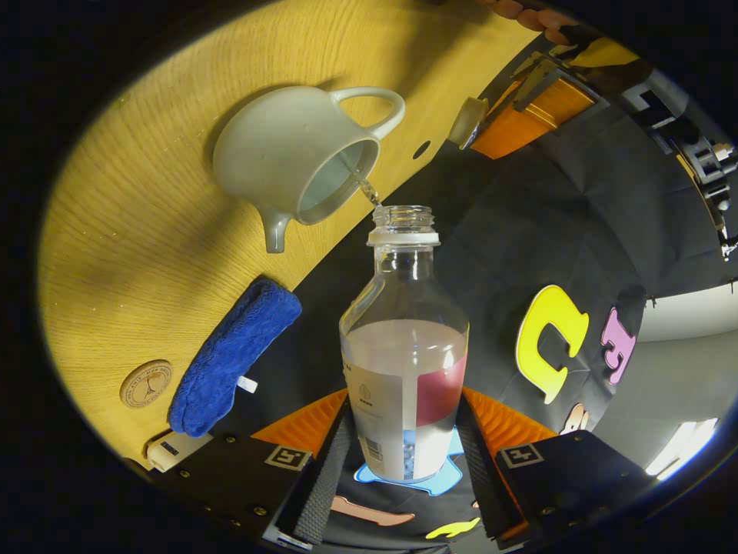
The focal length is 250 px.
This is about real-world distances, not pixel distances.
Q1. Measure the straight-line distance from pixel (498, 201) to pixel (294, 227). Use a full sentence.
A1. Going straight from pixel (498, 201) to pixel (294, 227) covers 49.0 centimetres.

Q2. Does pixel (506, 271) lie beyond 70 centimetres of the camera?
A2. no

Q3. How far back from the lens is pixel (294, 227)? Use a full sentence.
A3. Looking through the camera, pixel (294, 227) is about 29.6 centimetres away.

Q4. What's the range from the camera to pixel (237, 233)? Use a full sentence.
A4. The picture puts pixel (237, 233) at a depth of 19.8 centimetres.

